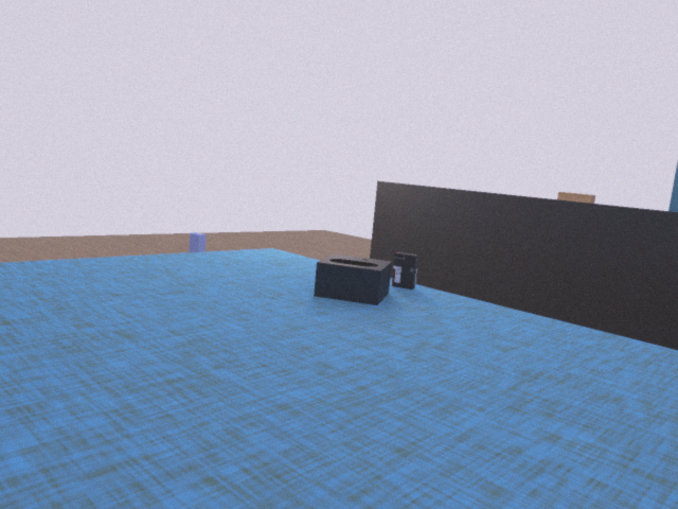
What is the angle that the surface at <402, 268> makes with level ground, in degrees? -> 90
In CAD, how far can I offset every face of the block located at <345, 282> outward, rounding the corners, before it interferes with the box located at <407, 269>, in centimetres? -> 5.3
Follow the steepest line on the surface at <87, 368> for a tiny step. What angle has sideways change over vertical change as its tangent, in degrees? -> 90
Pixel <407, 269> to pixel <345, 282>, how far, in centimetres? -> 15.7
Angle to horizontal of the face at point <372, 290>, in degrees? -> 90
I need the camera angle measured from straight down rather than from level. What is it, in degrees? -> 81
